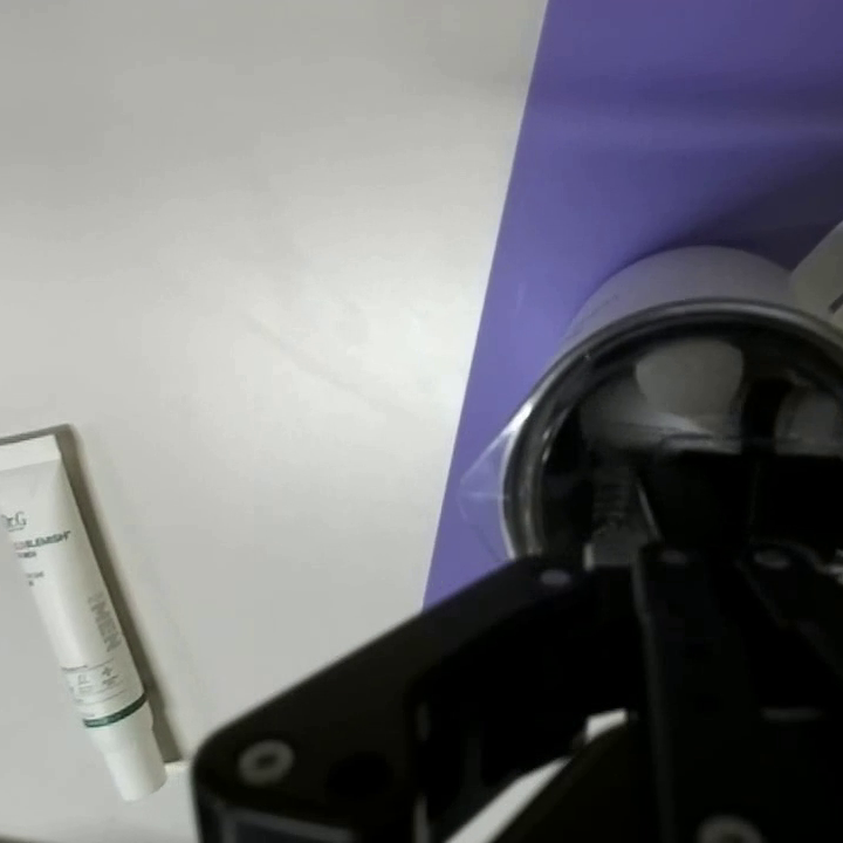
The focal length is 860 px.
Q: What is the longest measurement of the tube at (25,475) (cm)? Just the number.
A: 14.1
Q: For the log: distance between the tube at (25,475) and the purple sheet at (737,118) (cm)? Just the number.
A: 26.3
